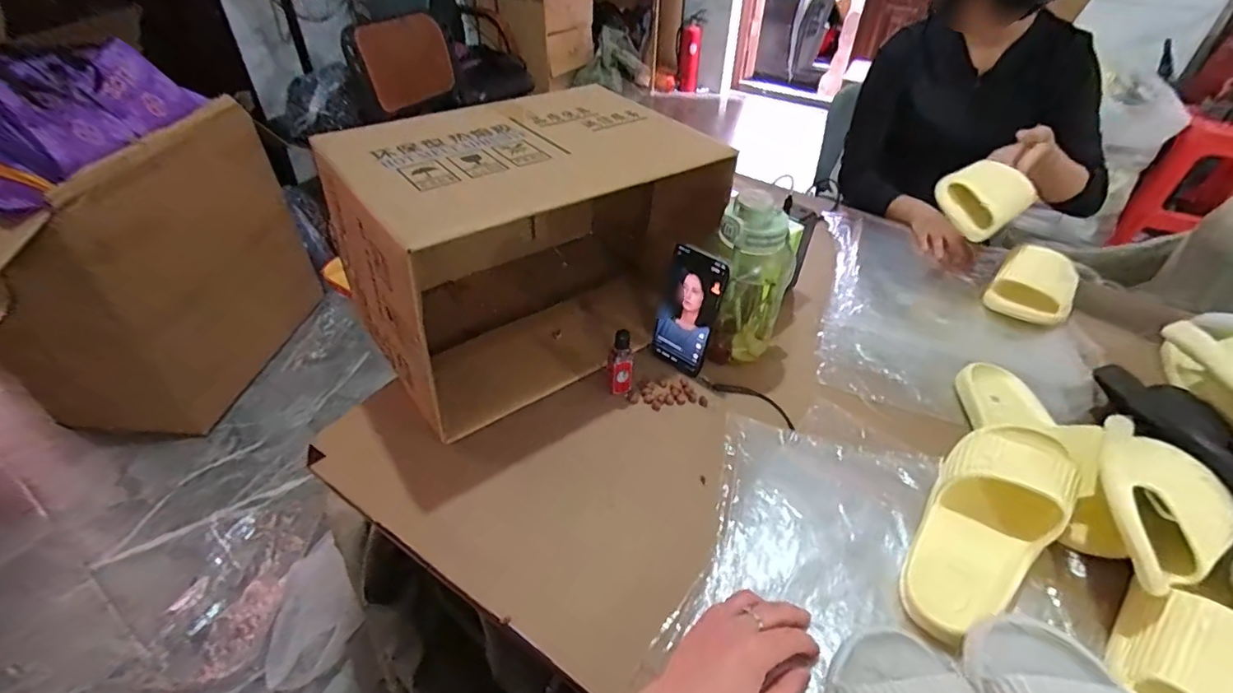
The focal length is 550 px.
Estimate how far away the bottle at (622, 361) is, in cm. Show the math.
Opposite edges: (620, 329), (620, 395)
Actual span: about 7.7 cm
Span in pixels = 395 - 329 = 66 px
Depth = focal length * actual span / span in pixels = 550 * 7.7 / 66 = 64.2 cm
